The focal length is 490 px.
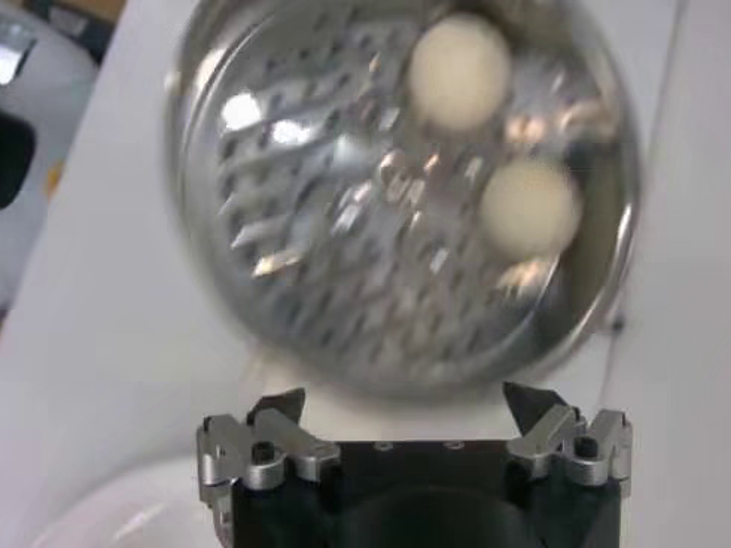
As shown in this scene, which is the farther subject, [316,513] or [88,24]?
[88,24]

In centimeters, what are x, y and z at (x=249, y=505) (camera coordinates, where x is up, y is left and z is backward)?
(-6.5, 3.2, -13.7)

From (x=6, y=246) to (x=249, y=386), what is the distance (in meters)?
0.69

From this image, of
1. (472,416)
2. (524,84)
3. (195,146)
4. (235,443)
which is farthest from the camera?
(472,416)

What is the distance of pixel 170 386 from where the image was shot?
44.6 centimetres

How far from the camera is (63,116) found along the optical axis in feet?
2.98

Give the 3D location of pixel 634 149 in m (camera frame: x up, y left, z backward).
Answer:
(0.085, -0.186, -0.330)

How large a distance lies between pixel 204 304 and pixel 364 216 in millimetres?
198

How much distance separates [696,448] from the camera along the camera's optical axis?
0.52m

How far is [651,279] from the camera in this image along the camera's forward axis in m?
0.54

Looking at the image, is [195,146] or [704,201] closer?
[195,146]

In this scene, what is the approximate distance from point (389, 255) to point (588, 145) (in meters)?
0.17

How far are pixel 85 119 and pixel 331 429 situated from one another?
0.37 metres

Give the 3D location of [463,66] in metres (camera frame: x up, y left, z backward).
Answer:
(0.134, -0.064, -0.315)

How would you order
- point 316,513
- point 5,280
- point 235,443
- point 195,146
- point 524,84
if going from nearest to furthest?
point 316,513, point 235,443, point 195,146, point 524,84, point 5,280

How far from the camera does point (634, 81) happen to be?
592 mm

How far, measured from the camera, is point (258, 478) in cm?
14.2

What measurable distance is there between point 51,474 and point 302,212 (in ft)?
1.04

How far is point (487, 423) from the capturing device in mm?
510

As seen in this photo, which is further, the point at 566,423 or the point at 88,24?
the point at 88,24

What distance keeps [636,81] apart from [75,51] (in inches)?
38.07

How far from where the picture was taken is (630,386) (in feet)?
1.71

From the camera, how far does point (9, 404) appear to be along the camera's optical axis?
0.42 metres
